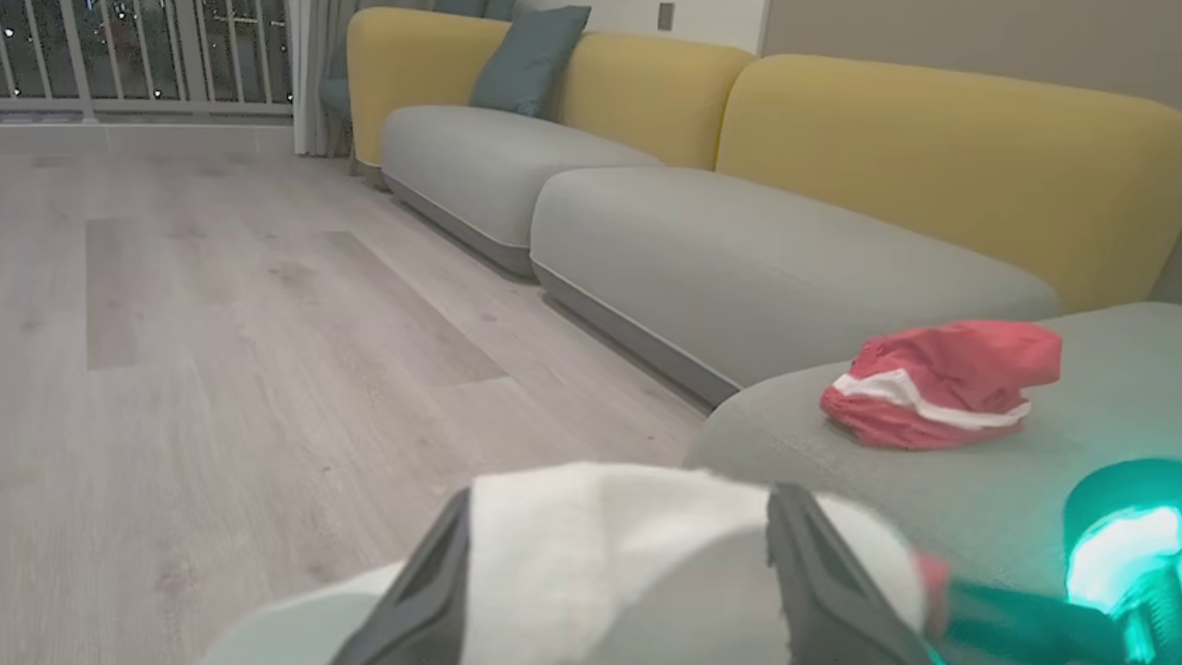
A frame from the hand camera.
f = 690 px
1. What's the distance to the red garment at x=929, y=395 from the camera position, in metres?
0.613 metres, roughly.
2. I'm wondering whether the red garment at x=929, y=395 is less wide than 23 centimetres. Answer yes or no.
yes
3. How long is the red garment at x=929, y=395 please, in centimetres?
It's 20.0 centimetres long.
